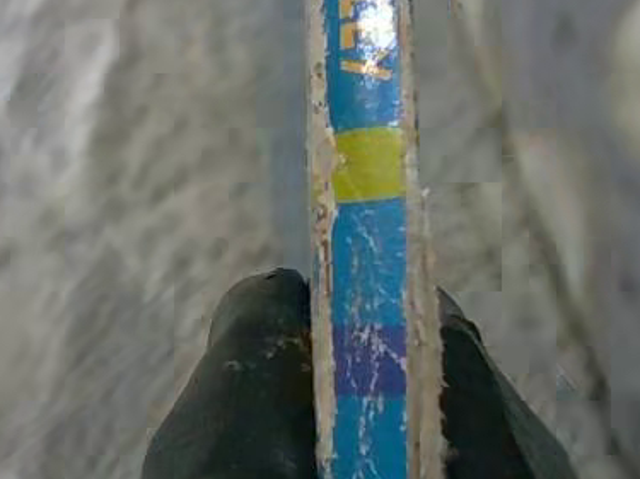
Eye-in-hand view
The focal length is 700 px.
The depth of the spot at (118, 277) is 23.1 cm.
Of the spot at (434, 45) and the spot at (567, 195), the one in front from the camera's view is the spot at (567, 195).
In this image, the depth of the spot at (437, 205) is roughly 35.3 cm.
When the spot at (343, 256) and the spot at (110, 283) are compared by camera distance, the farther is the spot at (110, 283).
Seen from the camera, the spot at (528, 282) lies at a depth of 34.3 cm.
